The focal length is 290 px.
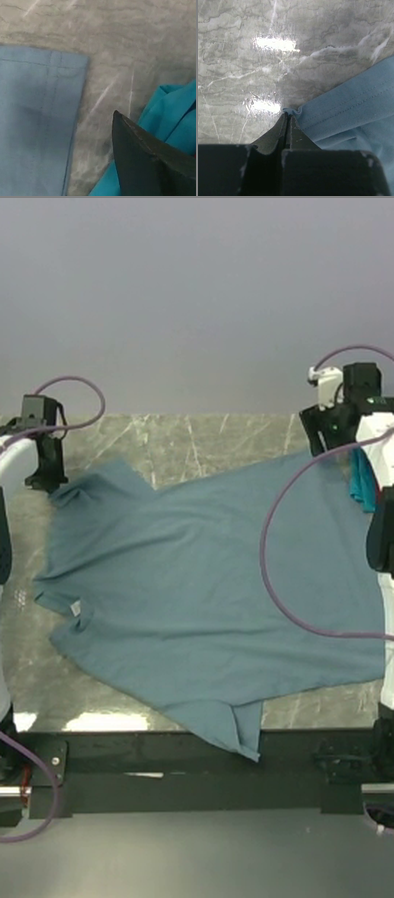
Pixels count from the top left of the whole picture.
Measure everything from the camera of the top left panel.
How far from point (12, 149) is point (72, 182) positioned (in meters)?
0.047

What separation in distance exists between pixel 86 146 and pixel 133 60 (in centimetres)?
6.4

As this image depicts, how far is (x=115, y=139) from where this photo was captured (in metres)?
0.140

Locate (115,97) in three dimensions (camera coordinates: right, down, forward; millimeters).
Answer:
(11, 0, 189)

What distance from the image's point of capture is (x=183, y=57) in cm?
19.3

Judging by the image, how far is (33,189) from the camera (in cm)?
19.2

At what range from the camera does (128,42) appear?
18.2 centimetres

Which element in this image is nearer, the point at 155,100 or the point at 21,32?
the point at 21,32

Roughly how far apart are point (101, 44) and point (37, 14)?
4.3 cm

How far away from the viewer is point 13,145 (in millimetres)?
181

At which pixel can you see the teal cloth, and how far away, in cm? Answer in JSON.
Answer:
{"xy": [184, 107], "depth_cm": 16.9}

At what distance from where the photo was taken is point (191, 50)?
193 mm

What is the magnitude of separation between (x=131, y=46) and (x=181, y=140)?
63 millimetres

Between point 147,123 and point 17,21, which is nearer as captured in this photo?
point 17,21

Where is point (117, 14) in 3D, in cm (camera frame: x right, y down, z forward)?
(1.1, -5.1, 17.5)

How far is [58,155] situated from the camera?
0.190 m

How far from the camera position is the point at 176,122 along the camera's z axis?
0.172 meters
